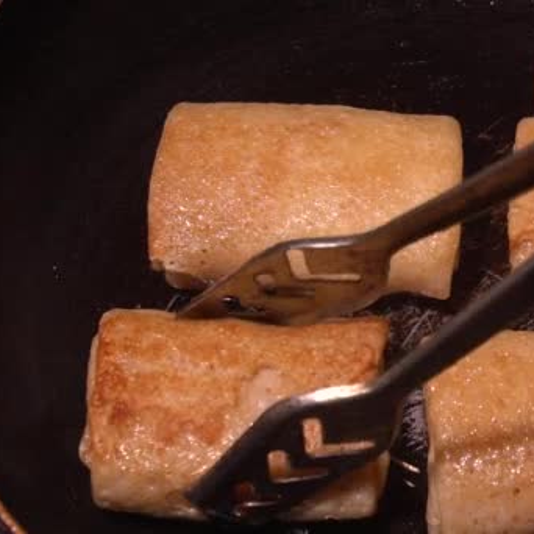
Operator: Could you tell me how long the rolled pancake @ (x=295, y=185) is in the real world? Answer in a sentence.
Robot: I'd guess 10.6 centimeters.
